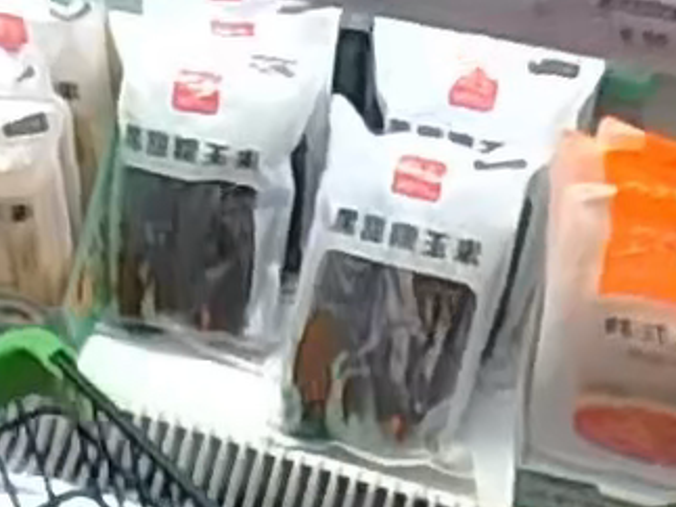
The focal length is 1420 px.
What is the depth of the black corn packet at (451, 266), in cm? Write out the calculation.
Edges: (490, 38), (326, 448)
True span: about 31.2 cm
Apparent span = sqrt((490 - 326)^2 + (448 - 38)^2) = 442 px
Distance from the camera = focal length * true span / apparent span = 1420 * 31.2 / 442 = 100.2 cm
